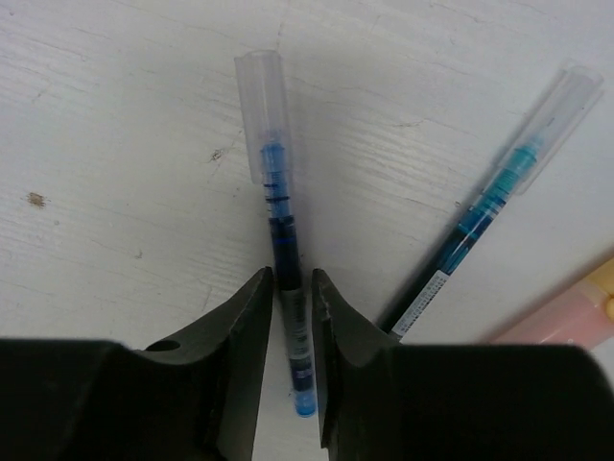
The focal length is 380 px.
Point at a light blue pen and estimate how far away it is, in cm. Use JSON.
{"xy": [259, 67], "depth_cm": 13.2}
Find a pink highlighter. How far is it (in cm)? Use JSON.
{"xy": [578, 317], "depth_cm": 14.0}
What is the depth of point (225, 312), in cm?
9.8
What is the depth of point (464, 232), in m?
0.14
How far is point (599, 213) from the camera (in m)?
0.14
